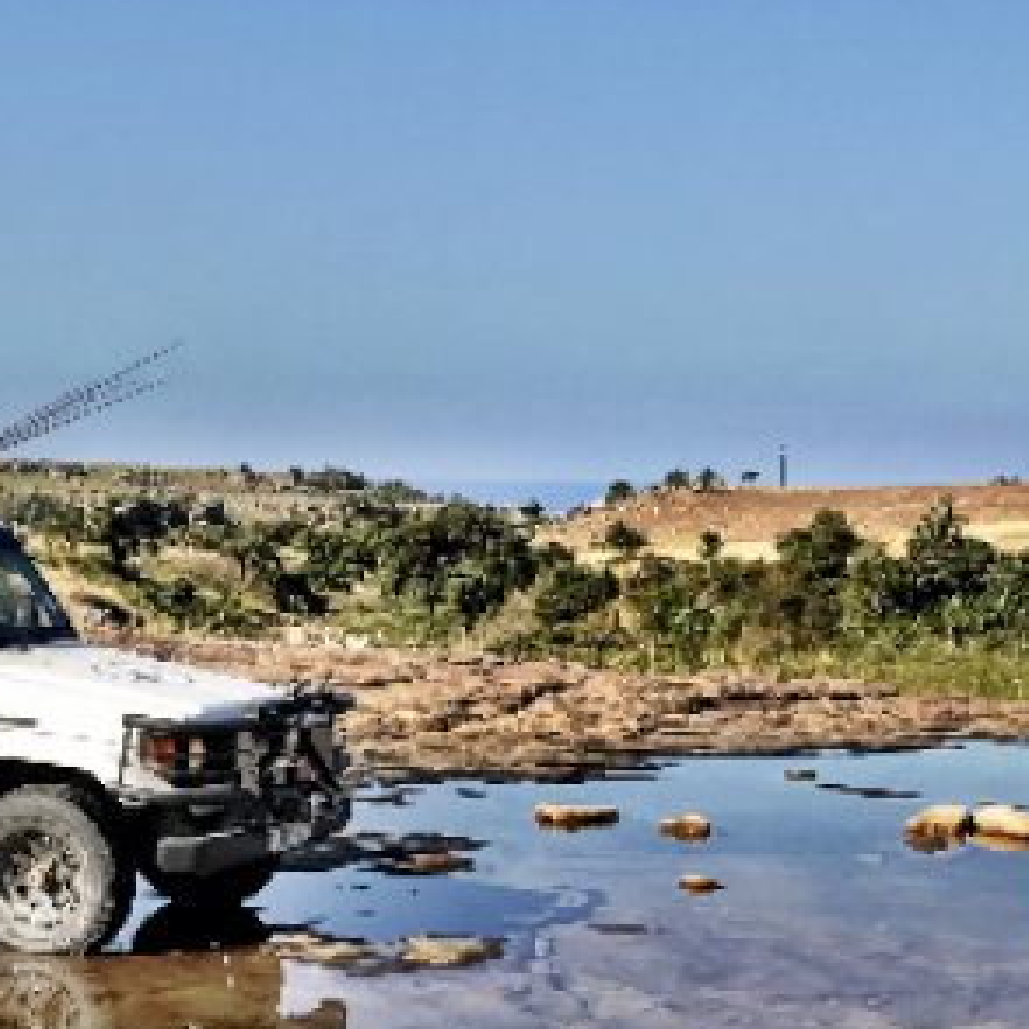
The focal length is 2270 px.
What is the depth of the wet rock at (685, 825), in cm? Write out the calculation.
Opposite edges: (659, 828), (712, 826)
Real span: about 36.9 cm
Span in pixels = sqrt((712 - 659)^2 + (828 - 826)^2) = 53 px
Depth = focal length * real span / span in pixels = 2270 * 36.9 / 53 = 1580.4 cm
